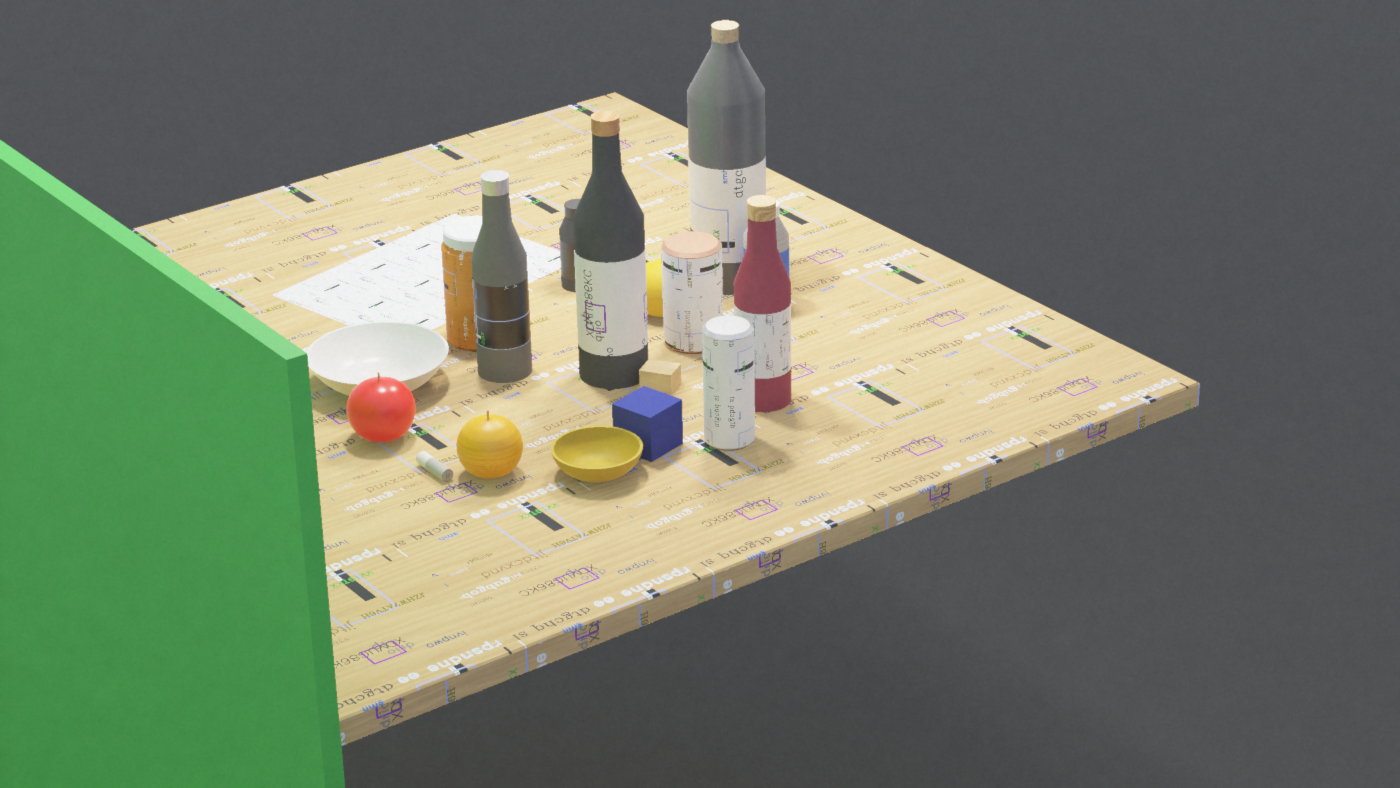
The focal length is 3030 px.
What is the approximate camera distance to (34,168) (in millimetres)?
2893

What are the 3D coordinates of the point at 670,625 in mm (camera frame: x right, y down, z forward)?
(-43, 334, 4377)

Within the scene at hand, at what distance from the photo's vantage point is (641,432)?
3.117 m

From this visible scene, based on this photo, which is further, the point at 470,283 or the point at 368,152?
the point at 368,152

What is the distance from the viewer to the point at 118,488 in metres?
2.914

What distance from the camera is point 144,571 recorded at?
292.1 centimetres

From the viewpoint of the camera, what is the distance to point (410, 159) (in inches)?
151.85

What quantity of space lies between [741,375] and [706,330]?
5.9 centimetres

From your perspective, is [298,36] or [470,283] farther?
[298,36]

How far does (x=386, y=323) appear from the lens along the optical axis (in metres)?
3.342

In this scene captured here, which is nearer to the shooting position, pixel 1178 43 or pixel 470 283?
pixel 470 283

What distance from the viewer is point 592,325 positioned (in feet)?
10.645

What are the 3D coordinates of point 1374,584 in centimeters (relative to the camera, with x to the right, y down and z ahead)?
(98.8, 27.9, 444.2)

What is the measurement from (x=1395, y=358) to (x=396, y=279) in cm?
218.3

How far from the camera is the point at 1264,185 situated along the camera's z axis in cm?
575.7

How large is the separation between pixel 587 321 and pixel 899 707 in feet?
3.703

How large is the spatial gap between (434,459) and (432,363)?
21.5 centimetres
